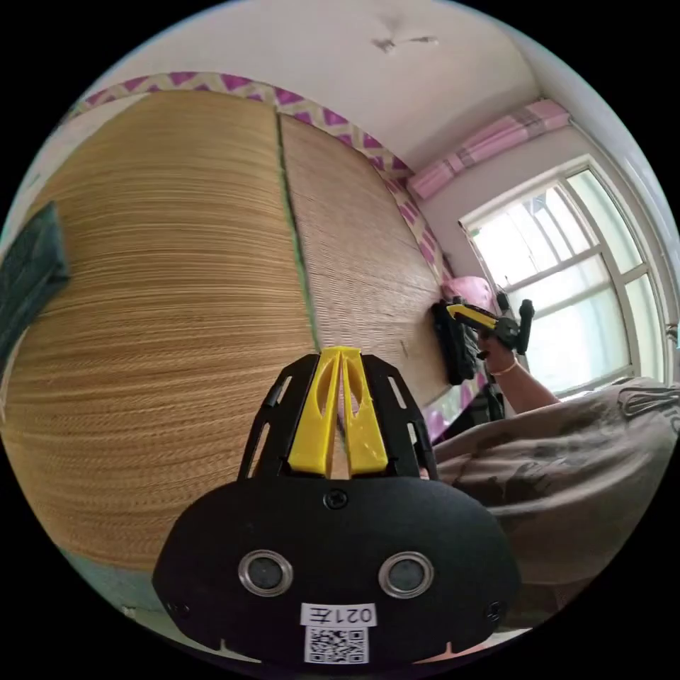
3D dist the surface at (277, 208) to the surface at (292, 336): 0.44 m
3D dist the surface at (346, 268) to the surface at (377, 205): 0.81 m
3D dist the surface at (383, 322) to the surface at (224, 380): 0.55 m
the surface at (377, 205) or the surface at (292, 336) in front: the surface at (292, 336)
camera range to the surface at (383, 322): 0.72 m
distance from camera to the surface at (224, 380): 0.33 m
